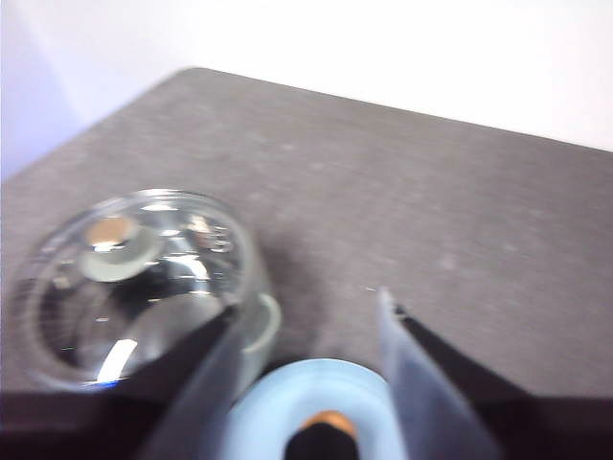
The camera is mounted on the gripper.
In camera coordinates, the plate at (298, 393) has a depth of 45.3 centimetres.
Seen from the camera, of point (397, 162) and point (500, 410) the further one is point (397, 162).
Comparing how far point (104, 156) and point (218, 58) are from the camera, the farther is point (218, 58).
Measured from the camera, the closer of point (486, 181) and point (183, 105) is point (486, 181).
Point (174, 93) lies at roughly 97.4 centimetres from the camera.
The segment joining point (397, 162) and the plate at (298, 393) has a length of 42.5 centimetres.
